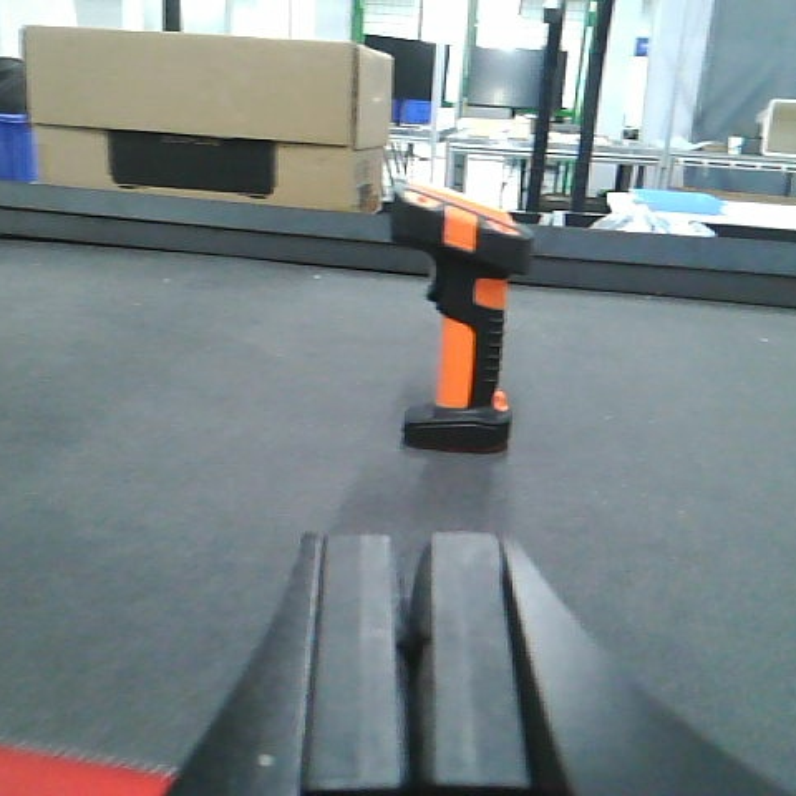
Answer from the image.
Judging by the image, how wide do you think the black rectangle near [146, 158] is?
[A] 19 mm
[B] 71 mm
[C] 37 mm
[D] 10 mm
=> [B] 71 mm
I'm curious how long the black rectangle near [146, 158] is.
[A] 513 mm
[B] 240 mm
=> [B] 240 mm
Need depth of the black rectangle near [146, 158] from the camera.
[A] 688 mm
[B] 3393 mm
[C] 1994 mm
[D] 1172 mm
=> [D] 1172 mm
